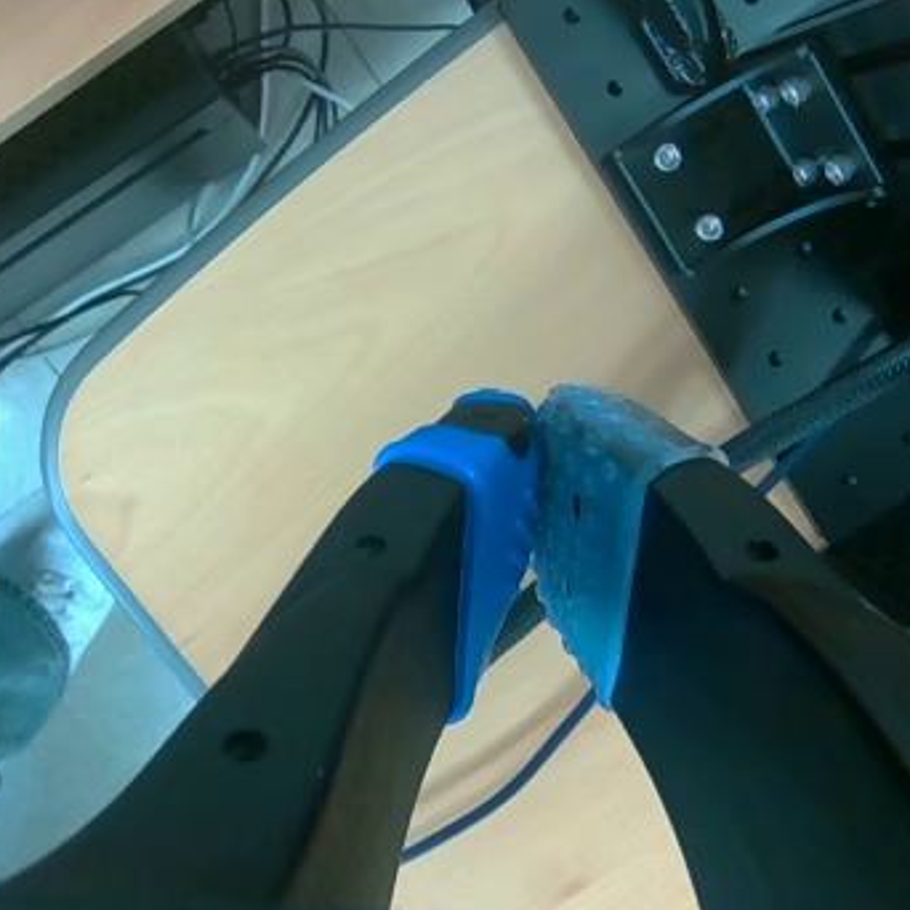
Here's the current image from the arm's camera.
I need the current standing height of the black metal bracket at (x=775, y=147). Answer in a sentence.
In this pose, the height of the black metal bracket at (x=775, y=147) is 6.0 cm.
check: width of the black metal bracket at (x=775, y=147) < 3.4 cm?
no
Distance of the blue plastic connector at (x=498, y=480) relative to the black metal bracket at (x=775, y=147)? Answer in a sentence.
The vector from the black metal bracket at (x=775, y=147) to the blue plastic connector at (x=498, y=480) has a length of 30.4 cm.
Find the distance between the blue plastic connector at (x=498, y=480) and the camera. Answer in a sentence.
As far as I can tell, the blue plastic connector at (x=498, y=480) is 11.4 cm from the camera.
